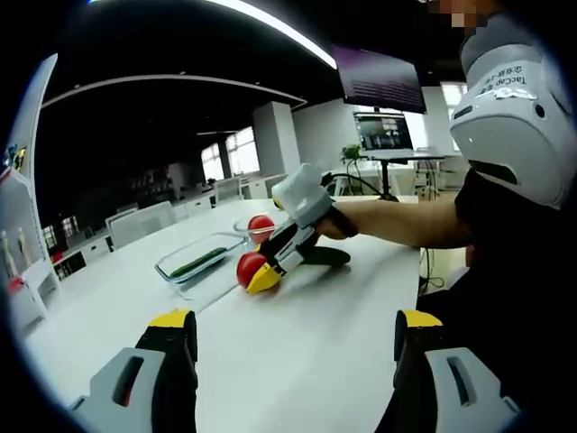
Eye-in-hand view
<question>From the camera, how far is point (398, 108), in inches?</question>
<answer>29.7 in.</answer>
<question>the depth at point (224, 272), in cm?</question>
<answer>37.0 cm.</answer>
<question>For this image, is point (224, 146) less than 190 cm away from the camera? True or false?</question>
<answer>False.</answer>
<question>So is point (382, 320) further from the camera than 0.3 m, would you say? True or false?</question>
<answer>False.</answer>
